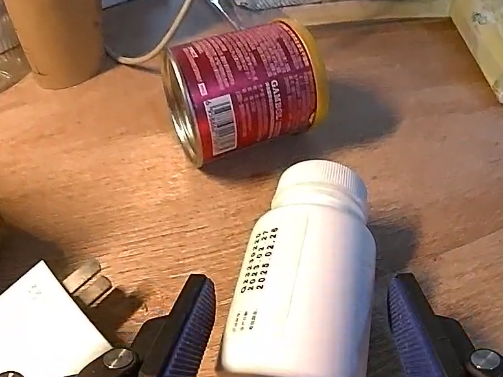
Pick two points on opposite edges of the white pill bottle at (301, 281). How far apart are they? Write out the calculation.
Real span ≈ 3.9 cm
Endpoints: (239, 273), (373, 292)
Apparent span = √((373 − 239)² + (292 − 273)²) = 135 px
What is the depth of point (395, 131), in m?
0.211
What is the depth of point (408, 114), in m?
0.223
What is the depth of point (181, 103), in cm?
15.8
